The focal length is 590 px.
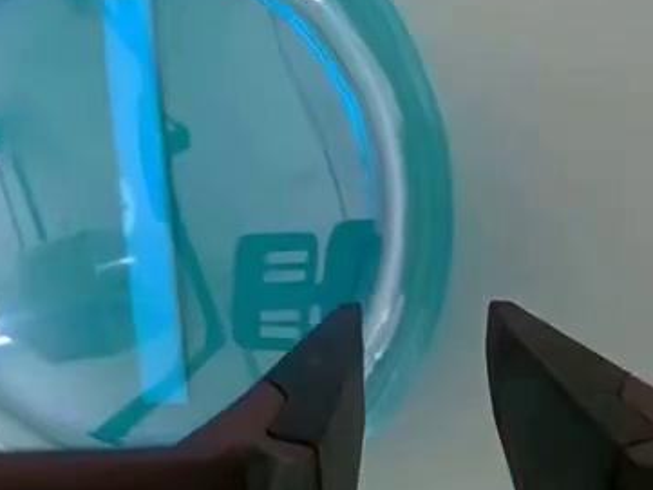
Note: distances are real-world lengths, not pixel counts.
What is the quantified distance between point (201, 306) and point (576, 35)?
11.0 cm

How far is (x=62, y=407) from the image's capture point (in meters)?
0.157

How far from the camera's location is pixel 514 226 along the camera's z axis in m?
0.135

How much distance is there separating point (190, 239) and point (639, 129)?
10.9 centimetres

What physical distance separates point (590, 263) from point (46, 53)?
143mm

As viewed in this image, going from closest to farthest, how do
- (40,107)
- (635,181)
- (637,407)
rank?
(637,407), (635,181), (40,107)

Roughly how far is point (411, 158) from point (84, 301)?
0.297 feet

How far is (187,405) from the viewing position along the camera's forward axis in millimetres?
151

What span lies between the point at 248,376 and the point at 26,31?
0.103m

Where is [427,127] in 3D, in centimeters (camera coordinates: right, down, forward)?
(2.4, -2.7, 13.6)

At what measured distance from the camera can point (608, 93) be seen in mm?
130

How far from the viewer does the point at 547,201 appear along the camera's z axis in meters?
0.134

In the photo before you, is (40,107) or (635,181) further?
(40,107)

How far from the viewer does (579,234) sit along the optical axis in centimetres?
13.3

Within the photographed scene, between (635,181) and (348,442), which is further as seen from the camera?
(635,181)

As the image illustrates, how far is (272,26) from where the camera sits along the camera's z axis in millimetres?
141

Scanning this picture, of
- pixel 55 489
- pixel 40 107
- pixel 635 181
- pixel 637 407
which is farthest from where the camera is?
pixel 40 107

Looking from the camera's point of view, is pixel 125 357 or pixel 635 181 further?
pixel 125 357

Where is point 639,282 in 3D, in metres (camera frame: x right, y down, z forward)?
(0.073, 0.009, 0.131)

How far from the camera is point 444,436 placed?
5.55 inches

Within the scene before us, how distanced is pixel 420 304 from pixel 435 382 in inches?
0.77

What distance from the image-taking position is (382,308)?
0.452ft

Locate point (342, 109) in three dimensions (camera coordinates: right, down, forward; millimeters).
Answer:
(4, -32, 140)
